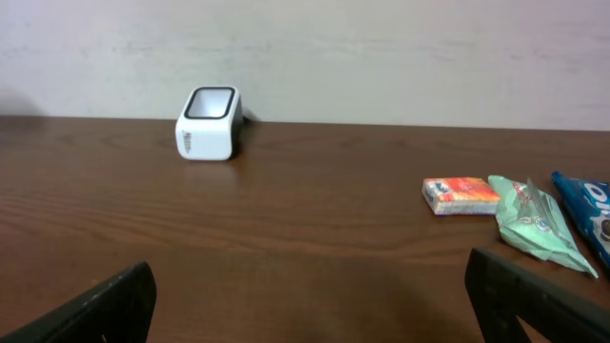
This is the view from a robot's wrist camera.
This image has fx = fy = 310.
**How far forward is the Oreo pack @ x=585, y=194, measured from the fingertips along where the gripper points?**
About 232 millimeters.

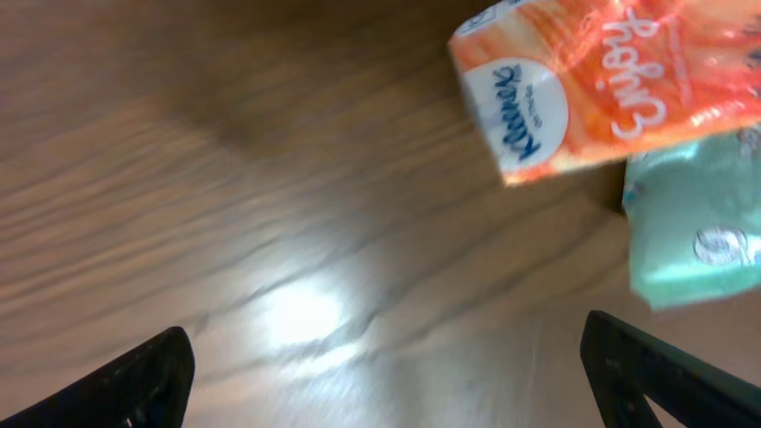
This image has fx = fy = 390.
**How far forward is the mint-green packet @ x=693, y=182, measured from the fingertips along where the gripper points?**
About 51 millimeters.

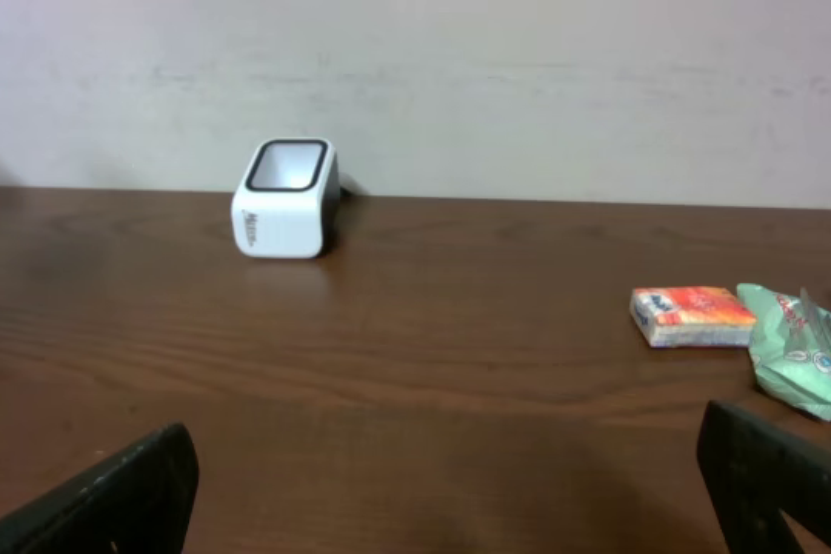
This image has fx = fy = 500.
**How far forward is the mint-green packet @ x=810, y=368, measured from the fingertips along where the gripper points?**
About 185 millimeters.

